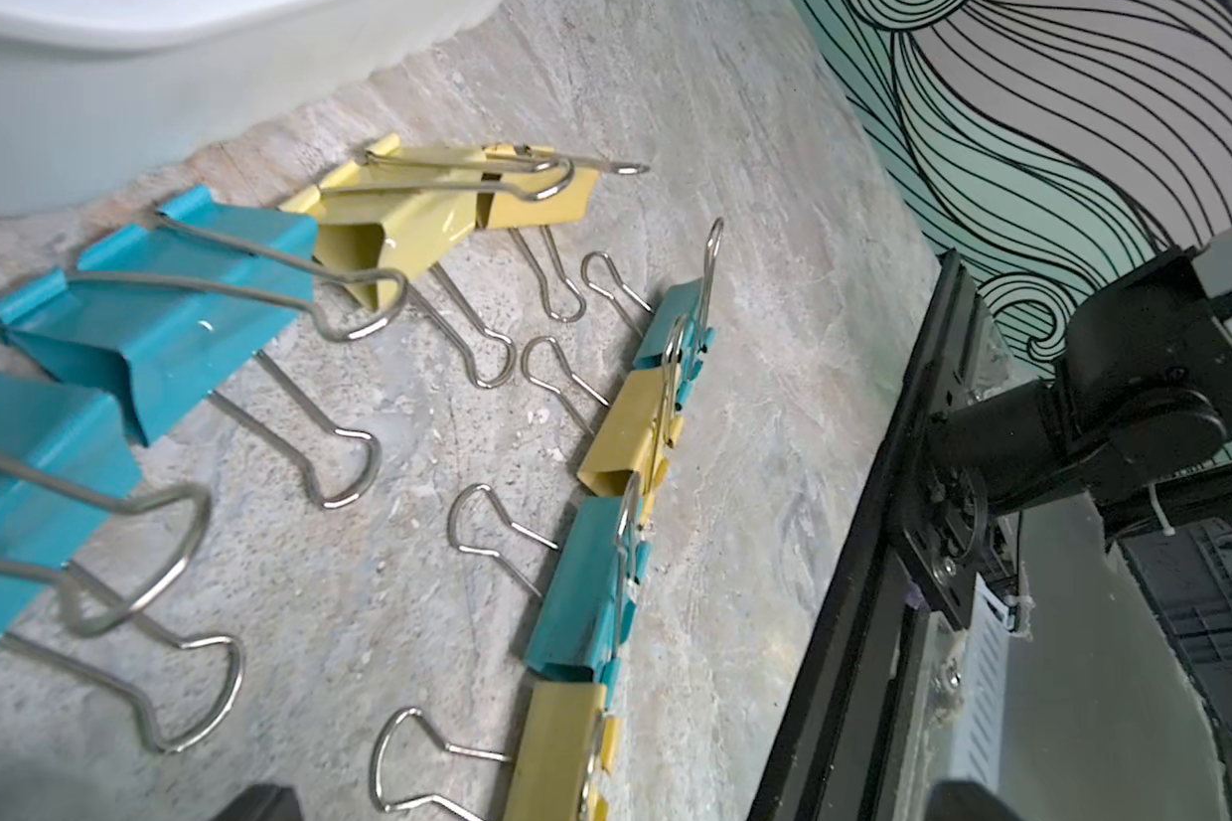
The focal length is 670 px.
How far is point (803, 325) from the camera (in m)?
0.357
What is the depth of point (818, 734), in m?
0.244
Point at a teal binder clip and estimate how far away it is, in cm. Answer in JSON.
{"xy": [170, 304], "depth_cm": 12.1}
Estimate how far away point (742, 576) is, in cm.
24.7
